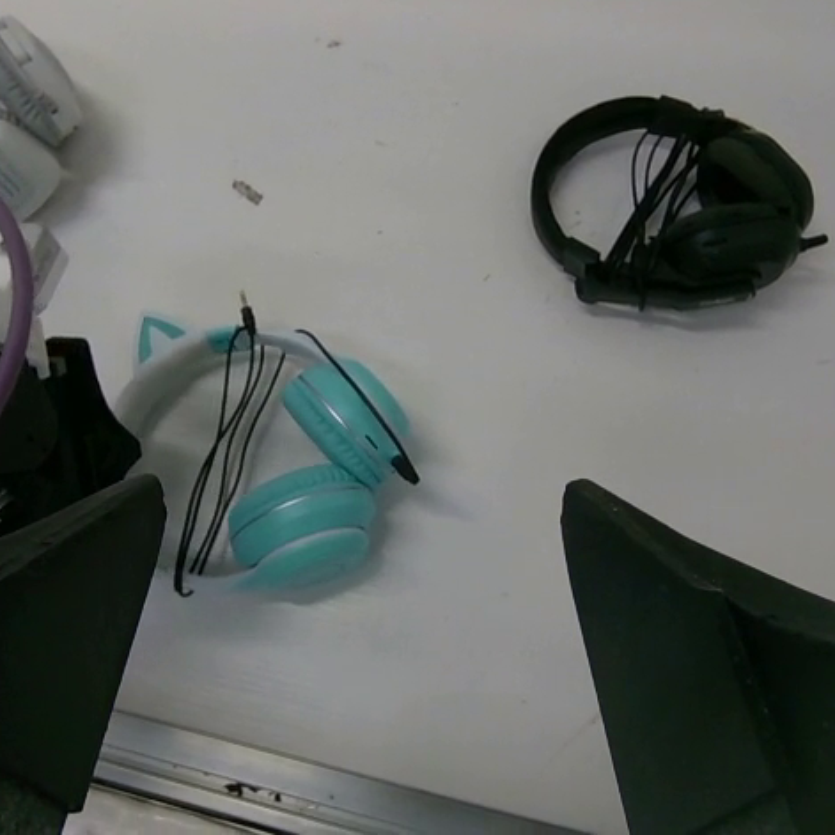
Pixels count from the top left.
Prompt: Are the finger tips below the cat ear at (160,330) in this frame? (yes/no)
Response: yes

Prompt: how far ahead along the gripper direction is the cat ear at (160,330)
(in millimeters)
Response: 287 mm

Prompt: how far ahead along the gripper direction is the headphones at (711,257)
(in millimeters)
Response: 278 mm

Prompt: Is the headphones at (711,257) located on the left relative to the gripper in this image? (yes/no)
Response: no

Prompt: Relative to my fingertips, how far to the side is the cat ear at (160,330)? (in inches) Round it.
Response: 6 in left

